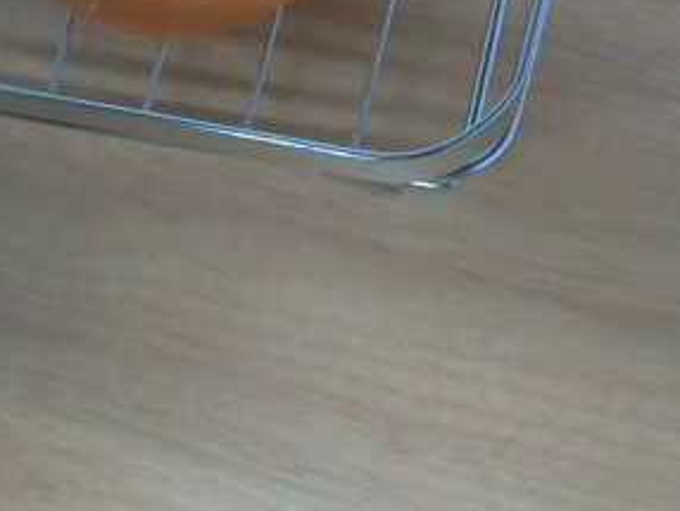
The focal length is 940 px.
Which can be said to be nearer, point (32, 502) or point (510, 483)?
point (510, 483)

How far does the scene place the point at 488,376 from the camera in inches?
10.05

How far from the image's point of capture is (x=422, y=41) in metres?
0.275

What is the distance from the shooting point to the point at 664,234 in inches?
10.02

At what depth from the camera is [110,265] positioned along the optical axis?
279 mm

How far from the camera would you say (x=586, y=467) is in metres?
0.247

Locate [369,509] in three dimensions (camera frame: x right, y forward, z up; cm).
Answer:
(0.8, 25.4, -7.0)

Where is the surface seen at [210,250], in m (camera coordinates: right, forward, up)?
(-0.038, 0.275, 0.001)

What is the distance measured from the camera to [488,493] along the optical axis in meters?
0.250

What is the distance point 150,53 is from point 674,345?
0.174 metres

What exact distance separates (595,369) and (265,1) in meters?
0.130

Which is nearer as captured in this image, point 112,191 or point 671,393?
point 671,393

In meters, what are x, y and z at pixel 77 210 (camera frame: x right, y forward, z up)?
(-0.081, 0.284, 0.014)

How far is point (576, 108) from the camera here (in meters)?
0.264

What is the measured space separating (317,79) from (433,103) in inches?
1.38

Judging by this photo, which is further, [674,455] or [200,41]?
[200,41]

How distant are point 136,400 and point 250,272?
0.166ft

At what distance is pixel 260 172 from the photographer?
276mm

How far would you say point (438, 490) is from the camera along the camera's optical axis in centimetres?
25.2

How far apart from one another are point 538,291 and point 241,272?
0.084m
